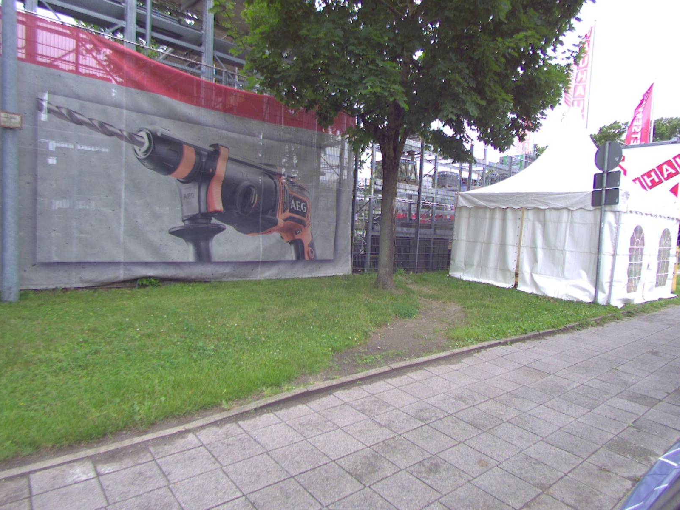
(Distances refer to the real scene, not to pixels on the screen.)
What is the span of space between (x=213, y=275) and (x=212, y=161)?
2.14 meters

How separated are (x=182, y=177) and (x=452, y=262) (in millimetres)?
7432

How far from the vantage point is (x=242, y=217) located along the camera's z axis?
8702 millimetres

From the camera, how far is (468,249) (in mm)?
11479

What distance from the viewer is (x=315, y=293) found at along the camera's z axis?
24.2ft

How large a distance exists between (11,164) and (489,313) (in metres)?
7.35

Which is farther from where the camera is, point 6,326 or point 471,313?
point 471,313

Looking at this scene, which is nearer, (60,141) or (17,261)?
(17,261)

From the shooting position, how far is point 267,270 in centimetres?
914

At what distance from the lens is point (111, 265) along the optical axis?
715cm

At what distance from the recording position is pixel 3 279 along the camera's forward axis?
19.1ft

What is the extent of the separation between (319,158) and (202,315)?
533cm

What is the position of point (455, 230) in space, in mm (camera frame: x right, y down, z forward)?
(3212, -649, 11784)

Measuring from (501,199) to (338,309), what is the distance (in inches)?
254

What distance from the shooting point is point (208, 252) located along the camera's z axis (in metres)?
8.21

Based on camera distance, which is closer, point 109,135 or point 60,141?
point 60,141

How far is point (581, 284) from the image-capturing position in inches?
361

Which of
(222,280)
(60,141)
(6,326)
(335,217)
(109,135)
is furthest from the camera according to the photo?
(335,217)

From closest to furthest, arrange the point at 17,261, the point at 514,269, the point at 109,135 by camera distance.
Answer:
the point at 17,261 < the point at 109,135 < the point at 514,269

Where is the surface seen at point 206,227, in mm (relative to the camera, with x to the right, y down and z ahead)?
(-2626, -528, 8222)

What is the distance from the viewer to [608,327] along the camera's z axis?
694cm

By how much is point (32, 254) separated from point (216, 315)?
3.34m

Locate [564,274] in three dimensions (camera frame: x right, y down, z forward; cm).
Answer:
(499, 41, 946)
